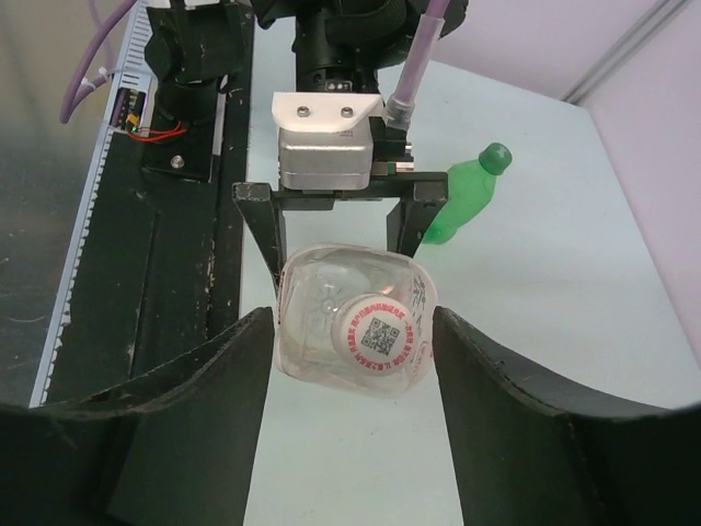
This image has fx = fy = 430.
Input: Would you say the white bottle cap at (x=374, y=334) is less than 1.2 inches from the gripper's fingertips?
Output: yes
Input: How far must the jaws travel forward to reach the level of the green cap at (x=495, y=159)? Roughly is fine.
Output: 11 inches
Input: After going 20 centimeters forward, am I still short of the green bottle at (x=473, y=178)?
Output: yes
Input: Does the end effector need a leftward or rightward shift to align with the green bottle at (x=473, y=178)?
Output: right
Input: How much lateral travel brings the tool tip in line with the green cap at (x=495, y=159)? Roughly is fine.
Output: right: 6 inches
